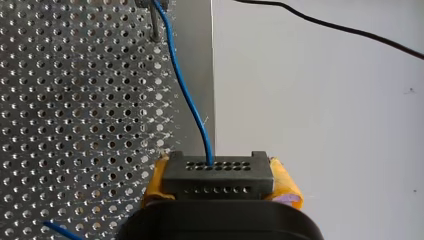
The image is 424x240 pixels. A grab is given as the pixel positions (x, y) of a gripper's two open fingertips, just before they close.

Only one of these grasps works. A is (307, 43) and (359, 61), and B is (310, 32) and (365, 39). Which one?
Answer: B

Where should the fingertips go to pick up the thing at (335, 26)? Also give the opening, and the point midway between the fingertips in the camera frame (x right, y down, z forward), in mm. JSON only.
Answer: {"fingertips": [[339, 55], [343, 16]], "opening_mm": 56, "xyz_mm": [182, -131, 429]}

